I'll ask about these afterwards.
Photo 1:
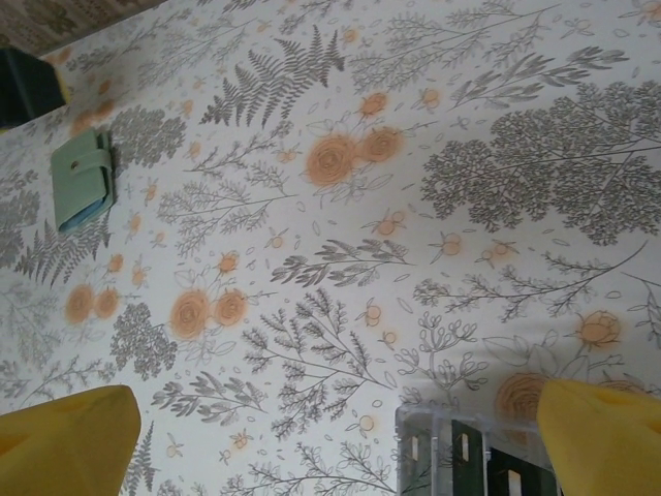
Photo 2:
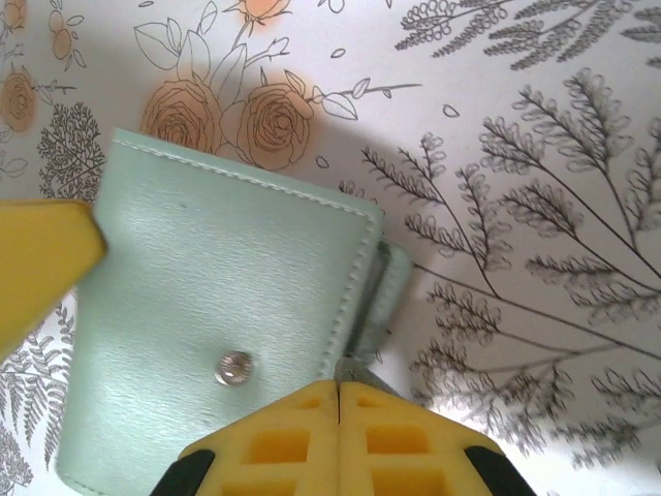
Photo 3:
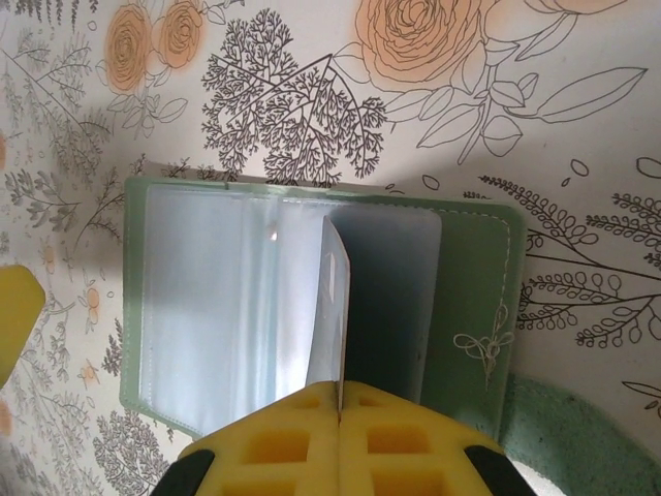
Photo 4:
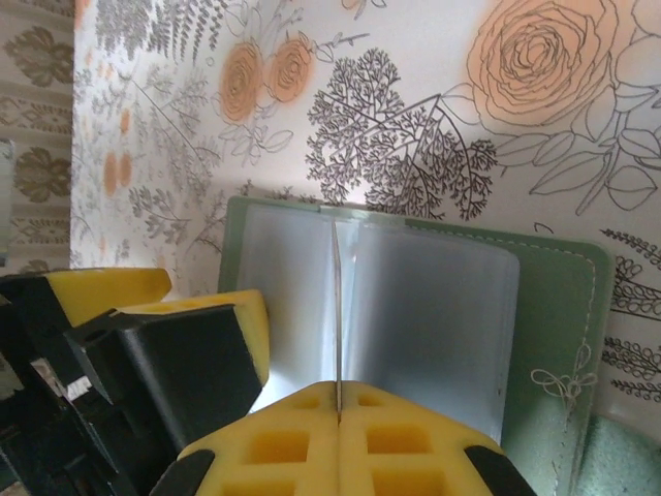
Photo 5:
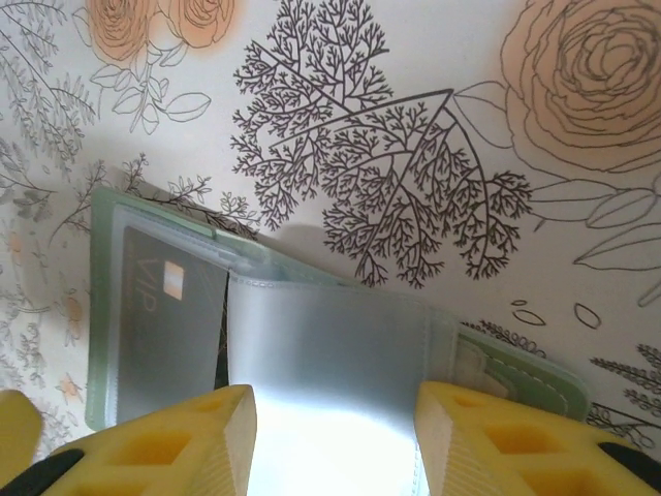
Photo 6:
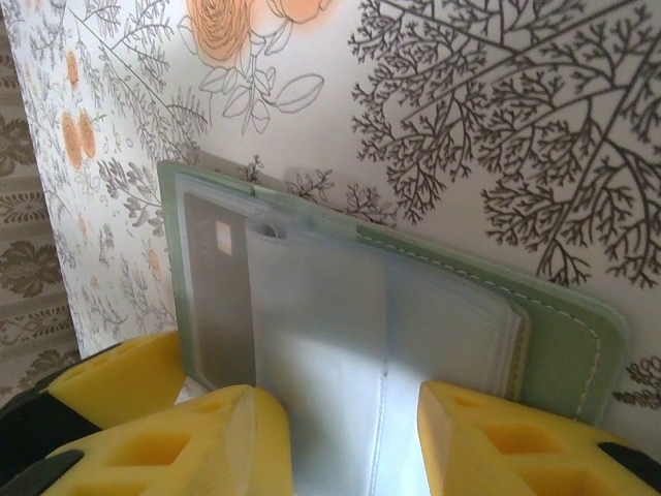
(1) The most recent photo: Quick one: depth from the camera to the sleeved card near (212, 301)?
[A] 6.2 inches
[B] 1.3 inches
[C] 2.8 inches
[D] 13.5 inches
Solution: A
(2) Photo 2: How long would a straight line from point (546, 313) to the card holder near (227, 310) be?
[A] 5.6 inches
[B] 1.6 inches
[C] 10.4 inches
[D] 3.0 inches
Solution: D
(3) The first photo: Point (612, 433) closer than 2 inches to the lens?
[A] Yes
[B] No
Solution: B
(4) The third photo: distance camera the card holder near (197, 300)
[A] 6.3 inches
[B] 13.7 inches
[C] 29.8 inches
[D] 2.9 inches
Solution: A
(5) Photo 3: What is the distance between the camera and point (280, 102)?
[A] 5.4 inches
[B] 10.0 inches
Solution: A
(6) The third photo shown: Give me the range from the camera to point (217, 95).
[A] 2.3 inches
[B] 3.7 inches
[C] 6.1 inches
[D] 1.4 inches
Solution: C
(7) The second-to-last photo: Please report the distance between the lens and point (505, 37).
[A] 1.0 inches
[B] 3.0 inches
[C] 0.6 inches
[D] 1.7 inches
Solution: B
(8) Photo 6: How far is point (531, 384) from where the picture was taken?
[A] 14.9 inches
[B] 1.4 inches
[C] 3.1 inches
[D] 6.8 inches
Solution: C
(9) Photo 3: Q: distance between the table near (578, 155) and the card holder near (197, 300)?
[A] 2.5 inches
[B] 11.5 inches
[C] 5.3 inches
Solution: C
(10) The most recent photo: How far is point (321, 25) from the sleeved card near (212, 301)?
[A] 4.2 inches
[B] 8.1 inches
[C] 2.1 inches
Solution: A
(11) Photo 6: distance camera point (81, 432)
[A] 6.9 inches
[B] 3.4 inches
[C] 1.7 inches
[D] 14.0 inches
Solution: A
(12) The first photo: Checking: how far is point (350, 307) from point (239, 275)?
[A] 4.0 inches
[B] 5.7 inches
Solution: A
